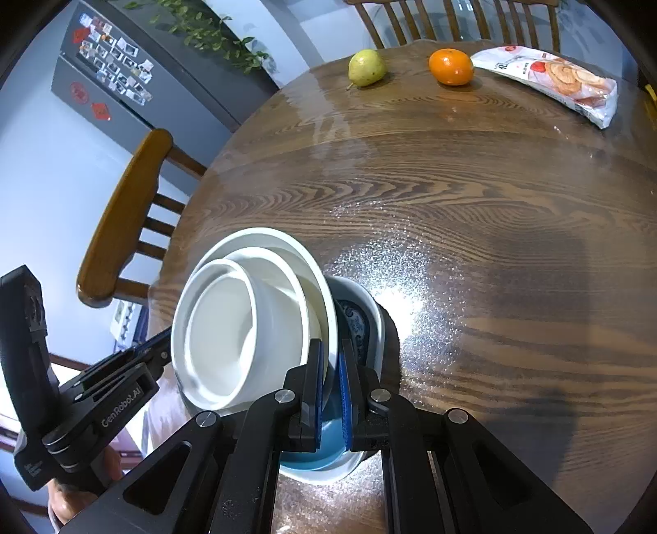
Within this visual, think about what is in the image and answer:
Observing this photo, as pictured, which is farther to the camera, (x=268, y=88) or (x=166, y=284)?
(x=268, y=88)

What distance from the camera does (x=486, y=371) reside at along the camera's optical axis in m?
0.13

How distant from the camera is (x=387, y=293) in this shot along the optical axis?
0.594 ft

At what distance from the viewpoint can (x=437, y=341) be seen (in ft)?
0.50

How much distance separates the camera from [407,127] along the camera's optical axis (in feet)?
0.76

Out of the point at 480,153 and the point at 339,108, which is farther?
the point at 339,108

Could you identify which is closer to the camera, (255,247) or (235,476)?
(235,476)

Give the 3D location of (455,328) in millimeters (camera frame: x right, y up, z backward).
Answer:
(85, -31, -150)

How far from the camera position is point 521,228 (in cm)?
14.7

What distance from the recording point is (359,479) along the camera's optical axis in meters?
0.14

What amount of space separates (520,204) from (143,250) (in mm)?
576

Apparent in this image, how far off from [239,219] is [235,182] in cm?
8.7

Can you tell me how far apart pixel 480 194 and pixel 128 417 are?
27.6 cm

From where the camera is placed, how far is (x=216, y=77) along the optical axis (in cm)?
77.0

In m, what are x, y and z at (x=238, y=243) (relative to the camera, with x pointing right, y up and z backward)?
(-0.057, 0.025, -0.158)

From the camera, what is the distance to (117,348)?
3.727 feet

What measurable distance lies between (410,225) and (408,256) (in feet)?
0.09

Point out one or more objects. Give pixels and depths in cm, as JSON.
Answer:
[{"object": "round wooden table", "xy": [472, 214], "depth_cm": 17.0}]
